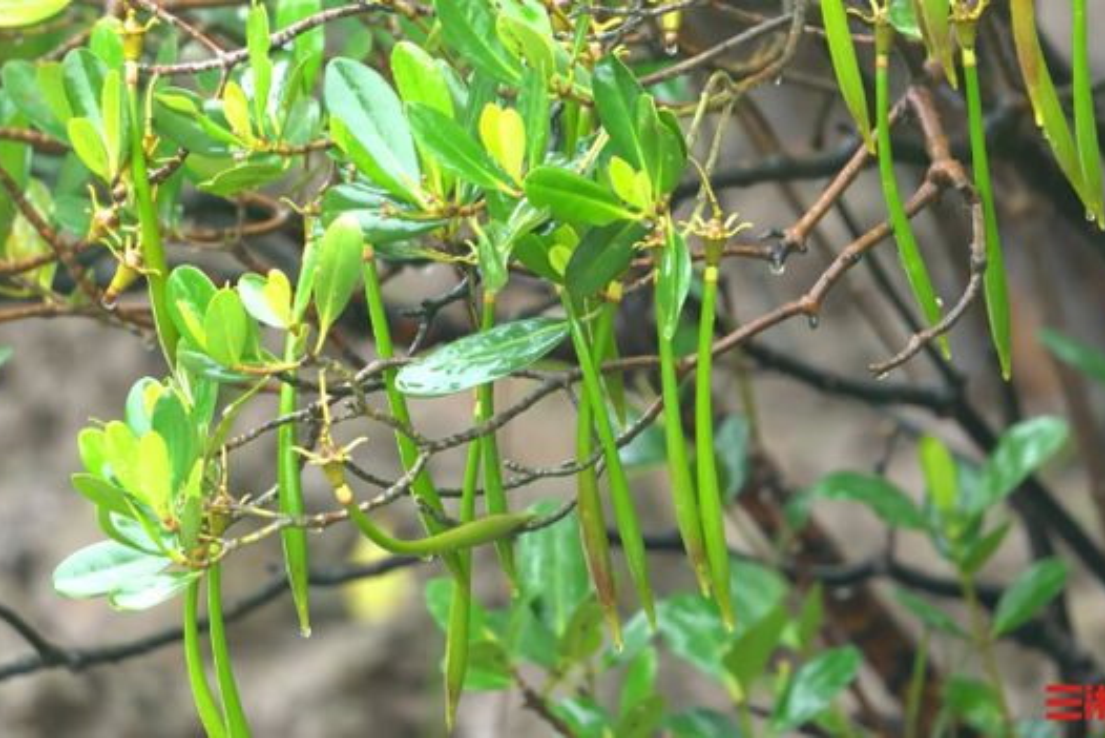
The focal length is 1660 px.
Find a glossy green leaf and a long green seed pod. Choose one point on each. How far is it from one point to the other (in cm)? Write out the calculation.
Glossy green leaf: at (482, 358), depth: about 91.3 cm
Long green seed pod: at (706, 451), depth: about 86.1 cm
Offset across the image: about 12.9 cm
Depth offset = 91.3 - 86.1 = 5.2 cm
Straight-line distance = sqrt(offset across the image^2 + depth offset^2) = sqrt(12.9^2 + 5.2^2) = 13.9 cm
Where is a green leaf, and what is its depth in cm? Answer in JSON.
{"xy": [372, 125], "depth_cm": 93.7}
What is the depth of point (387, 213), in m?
0.94
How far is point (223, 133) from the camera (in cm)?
96.1
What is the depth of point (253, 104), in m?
0.99
